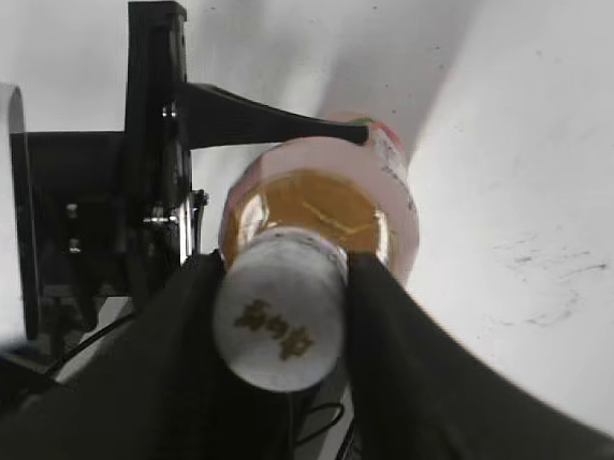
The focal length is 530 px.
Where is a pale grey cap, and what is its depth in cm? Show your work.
Pixel: (279, 315)
Endpoints: (276, 390), (283, 227)
Span in pixels = sqrt((283 - 276)^2 + (390 - 227)^2) = 163 px
Actual span: about 3.5 cm
Depth = focal length * actual span / span in pixels = 530 * 3.5 / 163 = 11.4 cm
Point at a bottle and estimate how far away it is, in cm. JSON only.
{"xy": [320, 197], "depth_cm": 14.4}
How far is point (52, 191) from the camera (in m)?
0.177
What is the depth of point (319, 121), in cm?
19.8
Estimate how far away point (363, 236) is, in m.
0.142
